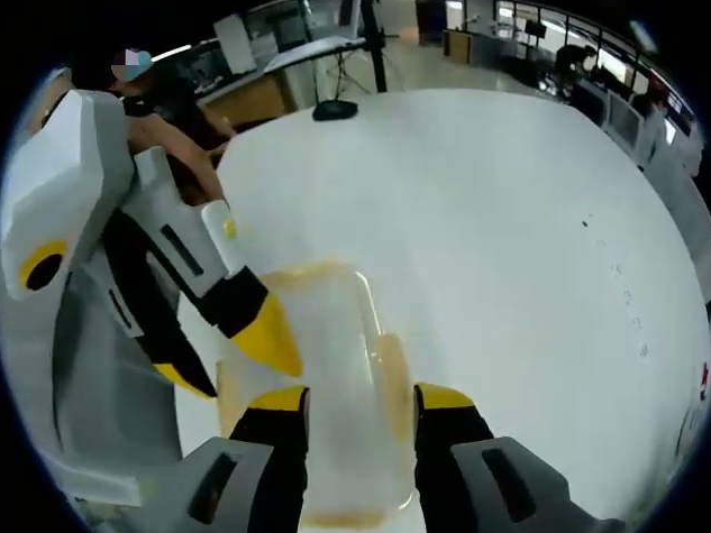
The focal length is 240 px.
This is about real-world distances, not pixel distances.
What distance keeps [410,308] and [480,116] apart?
0.455m

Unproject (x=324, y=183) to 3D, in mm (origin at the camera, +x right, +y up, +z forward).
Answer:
(-45, 118, 321)

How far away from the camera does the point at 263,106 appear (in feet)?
4.208

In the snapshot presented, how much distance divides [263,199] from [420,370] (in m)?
0.309

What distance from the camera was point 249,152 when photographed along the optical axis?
0.428 metres

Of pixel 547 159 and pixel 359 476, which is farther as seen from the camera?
pixel 547 159

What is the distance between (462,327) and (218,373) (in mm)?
255

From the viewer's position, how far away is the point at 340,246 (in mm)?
261

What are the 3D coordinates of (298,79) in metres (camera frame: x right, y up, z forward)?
(-0.438, 1.425, 1.350)

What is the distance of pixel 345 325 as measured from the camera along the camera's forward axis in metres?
0.216

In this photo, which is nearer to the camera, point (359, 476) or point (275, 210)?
point (359, 476)

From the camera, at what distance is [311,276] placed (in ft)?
0.815

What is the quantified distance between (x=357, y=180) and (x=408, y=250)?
0.134 metres

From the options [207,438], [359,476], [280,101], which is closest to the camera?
[359,476]

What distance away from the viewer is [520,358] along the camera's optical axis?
169 mm

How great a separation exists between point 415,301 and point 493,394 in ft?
0.382

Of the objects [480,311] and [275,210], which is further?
[275,210]

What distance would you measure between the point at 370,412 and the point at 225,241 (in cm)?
17.3

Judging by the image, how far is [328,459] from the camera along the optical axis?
156 mm

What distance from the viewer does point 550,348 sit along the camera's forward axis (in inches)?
6.48

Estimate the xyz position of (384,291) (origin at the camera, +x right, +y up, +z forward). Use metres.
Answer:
(0.028, -0.024, 0.227)

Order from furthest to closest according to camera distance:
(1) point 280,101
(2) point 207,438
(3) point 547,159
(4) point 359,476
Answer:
(1) point 280,101
(3) point 547,159
(2) point 207,438
(4) point 359,476

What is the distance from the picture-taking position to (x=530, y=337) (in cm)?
17.6
